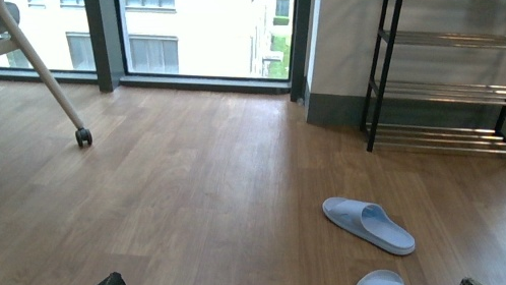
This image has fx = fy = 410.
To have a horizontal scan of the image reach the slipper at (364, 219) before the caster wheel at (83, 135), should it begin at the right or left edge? right
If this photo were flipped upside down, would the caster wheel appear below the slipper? yes
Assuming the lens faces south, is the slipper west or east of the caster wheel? west
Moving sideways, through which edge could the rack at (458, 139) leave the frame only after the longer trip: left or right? left
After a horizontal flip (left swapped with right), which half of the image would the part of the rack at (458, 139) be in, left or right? left
